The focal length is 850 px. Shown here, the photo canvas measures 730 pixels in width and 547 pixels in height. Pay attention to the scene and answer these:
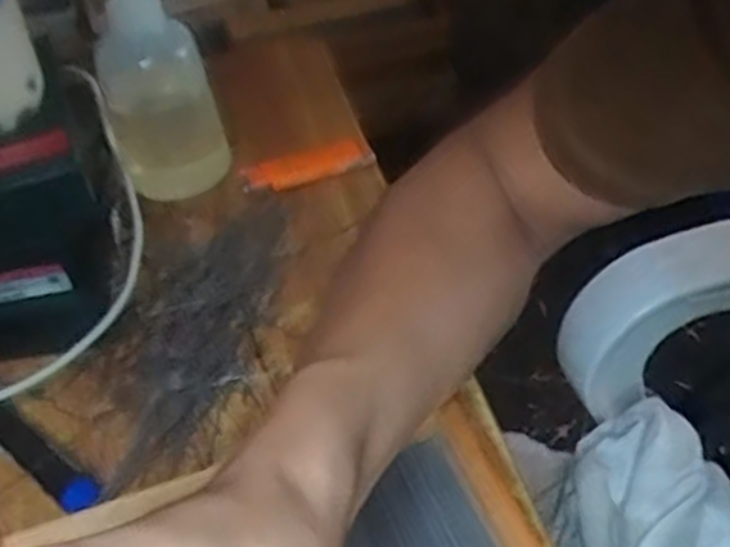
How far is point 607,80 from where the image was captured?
335mm

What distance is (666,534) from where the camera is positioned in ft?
1.446

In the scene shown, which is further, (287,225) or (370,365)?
(287,225)

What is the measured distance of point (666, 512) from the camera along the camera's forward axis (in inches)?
17.71

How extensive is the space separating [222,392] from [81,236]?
106mm

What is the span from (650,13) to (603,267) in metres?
0.315

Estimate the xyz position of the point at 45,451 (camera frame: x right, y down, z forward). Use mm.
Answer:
(-139, 78, 369)

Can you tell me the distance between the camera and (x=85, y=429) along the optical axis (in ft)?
1.264

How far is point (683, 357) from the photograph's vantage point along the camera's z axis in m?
0.722

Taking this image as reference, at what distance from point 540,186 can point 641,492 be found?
200 mm

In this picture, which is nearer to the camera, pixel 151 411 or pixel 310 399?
pixel 310 399

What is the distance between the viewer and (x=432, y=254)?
0.350 meters

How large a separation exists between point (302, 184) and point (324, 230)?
41 mm

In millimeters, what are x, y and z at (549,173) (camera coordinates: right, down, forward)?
(82, -44, 376)

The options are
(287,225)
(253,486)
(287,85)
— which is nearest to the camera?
(253,486)

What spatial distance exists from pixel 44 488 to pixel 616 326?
1.270 feet

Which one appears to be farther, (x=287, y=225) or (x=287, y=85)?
(x=287, y=85)

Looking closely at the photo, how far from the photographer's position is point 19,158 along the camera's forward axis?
1.298 feet

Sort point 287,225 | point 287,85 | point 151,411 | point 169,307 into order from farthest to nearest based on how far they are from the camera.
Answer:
point 287,85 → point 287,225 → point 169,307 → point 151,411

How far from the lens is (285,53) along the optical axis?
1.977 ft

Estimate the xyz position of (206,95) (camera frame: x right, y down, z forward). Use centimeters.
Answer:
(-9.3, -10.4, 49.5)

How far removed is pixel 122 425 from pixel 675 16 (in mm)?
286

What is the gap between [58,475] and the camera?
1.176 feet
